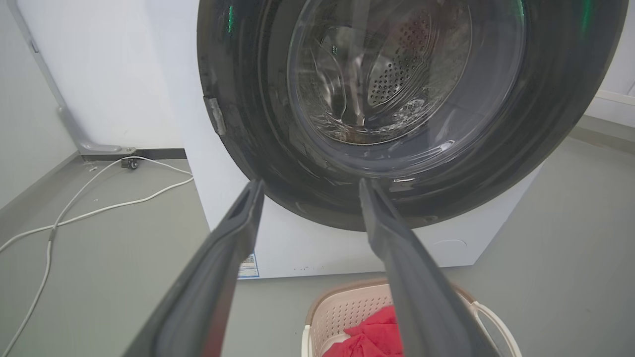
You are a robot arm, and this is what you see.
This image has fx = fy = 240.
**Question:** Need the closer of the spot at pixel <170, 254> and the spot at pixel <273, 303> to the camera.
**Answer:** the spot at pixel <273, 303>

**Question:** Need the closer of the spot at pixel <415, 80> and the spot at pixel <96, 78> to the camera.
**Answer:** the spot at pixel <415, 80>

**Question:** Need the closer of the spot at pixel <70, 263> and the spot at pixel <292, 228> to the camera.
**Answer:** the spot at pixel <292, 228>

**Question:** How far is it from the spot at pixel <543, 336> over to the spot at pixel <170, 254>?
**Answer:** 92.1cm

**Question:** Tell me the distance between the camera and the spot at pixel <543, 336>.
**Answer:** 48.9cm

